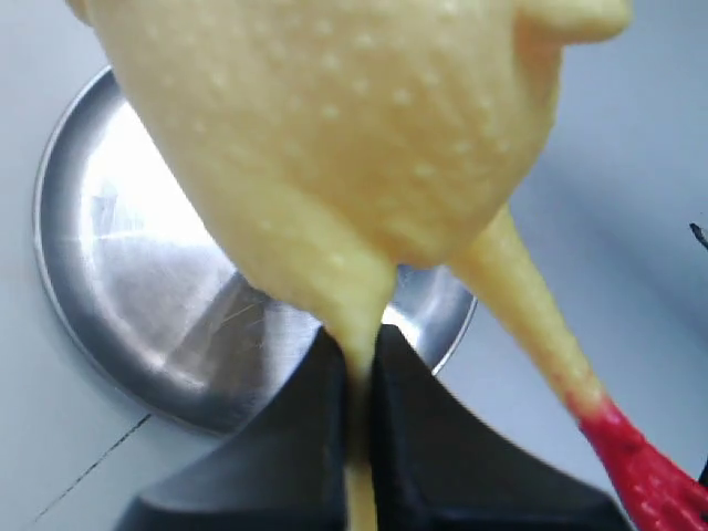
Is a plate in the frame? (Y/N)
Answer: Y.
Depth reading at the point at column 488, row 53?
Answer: 79 millimeters.
